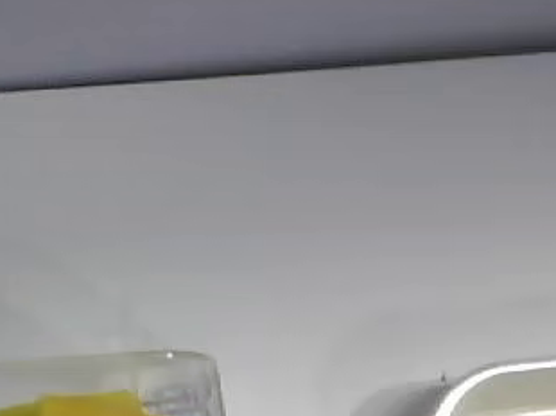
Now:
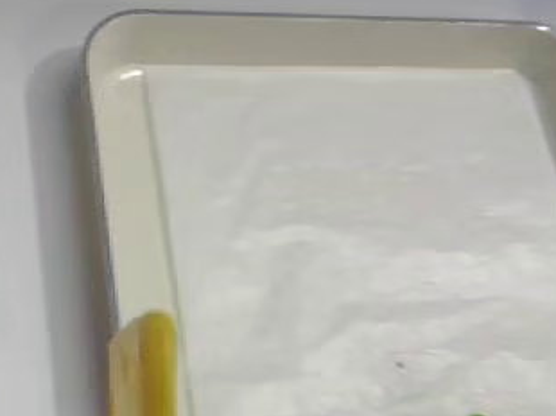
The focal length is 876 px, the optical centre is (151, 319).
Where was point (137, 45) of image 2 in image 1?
[501, 394]
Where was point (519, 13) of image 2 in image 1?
out of view
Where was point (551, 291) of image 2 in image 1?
out of view
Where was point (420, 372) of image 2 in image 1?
out of view
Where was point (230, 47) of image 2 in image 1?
out of view
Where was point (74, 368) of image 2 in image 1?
out of view
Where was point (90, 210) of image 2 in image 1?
out of view
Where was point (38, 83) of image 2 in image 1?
out of view
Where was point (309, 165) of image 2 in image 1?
out of view
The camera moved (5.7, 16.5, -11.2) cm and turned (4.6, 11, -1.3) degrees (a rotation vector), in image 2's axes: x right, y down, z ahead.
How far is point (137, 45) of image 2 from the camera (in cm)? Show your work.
In image 1: (501, 394)
Lens distortion: small
Corrected for the turn = (501, 394) rotated by (-4.6, -11, 1.3) degrees = (318, 465)
Parallax in y = 465 - 45 = 420 px
Pixels from centre = 465 - 319 = 146 px
Depth = (focal length * move down - pixels from centre * move ahead) / parallax = (876 * 16.5 - 146 * (-11.2)) / 420 = (14454 - (-1635.2)) / 420 = 16089.2 / 420 = 38.3 cm
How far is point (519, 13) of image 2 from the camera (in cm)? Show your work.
In image 1: out of view, so can't triangulate
Depth: about 46.0 cm
